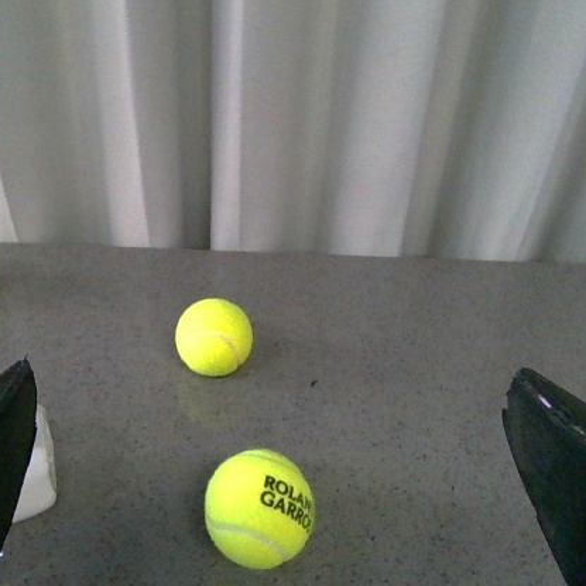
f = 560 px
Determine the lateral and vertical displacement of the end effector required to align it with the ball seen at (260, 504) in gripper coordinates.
1.8 cm to the right / 21.6 cm down
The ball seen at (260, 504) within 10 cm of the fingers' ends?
No
